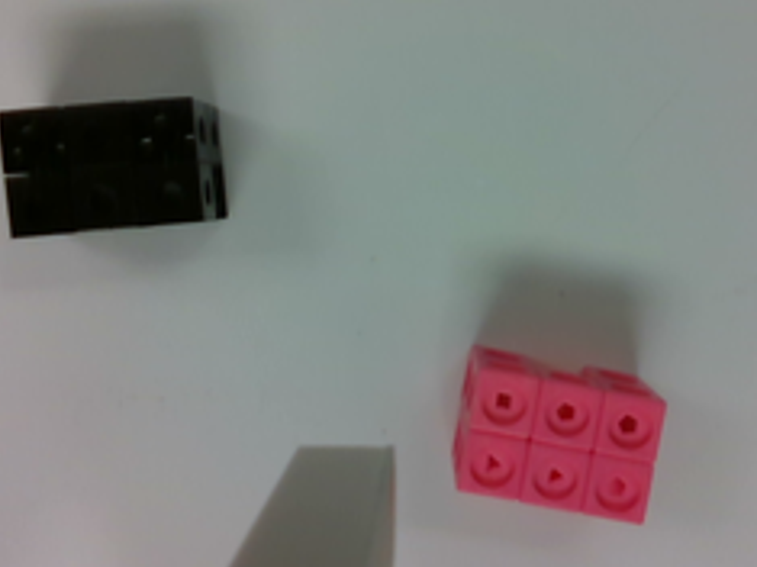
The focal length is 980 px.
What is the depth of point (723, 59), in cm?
33.9
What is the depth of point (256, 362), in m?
0.340
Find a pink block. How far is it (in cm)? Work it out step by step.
Position in the image: (620, 484)
Edge pixels: (591, 483), (648, 494)
Apparent size = √((648 - 591)² + (494 - 483)²) = 58 px
True size ≈ 1.8 cm
Distance = focal length · true size / apparent size = 980 · 1.8 / 58 = 30.4 cm
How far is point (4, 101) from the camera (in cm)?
33.3
